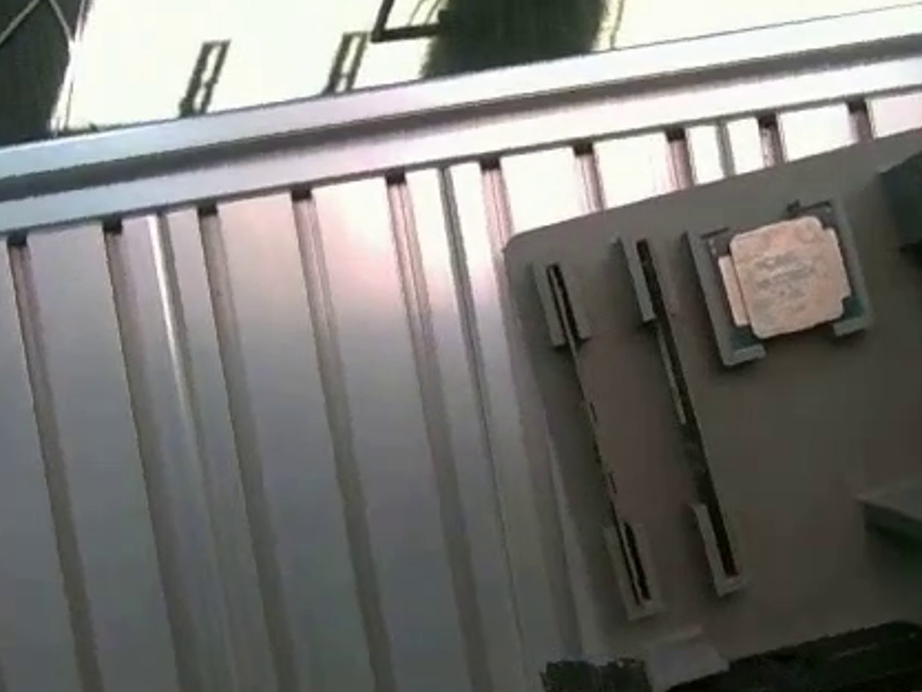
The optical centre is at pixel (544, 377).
Question: Suppose the camera sits at the origin with axes x right, y down, z forward. Where, in centimeters, is the processor chip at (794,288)?
Answer: (10.1, -3.6, 34.9)

